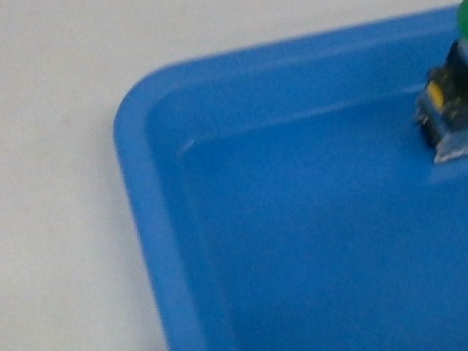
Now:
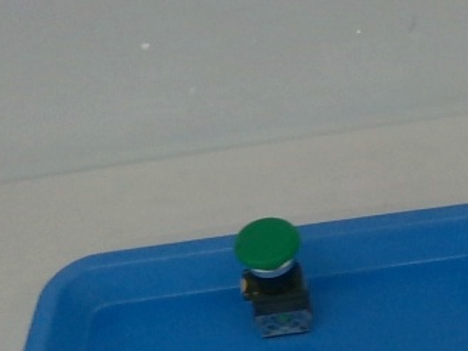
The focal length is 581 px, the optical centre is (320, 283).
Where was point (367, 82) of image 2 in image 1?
out of view
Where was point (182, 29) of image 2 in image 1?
out of view
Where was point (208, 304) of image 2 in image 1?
[342, 125]
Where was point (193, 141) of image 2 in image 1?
out of view
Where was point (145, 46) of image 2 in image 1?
out of view
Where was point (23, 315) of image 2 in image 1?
[65, 167]
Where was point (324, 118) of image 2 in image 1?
out of view
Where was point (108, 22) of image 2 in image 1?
out of view
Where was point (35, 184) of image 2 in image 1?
out of view
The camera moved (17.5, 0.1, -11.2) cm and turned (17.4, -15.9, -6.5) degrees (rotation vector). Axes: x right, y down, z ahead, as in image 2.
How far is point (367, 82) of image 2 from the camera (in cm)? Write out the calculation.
Same point in image 1: out of view, so can't triangulate
Estimated depth ≈ 52.5 cm
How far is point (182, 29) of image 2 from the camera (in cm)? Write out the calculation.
Same point in image 1: out of view, so can't triangulate
Estimated depth ≈ 48.6 cm
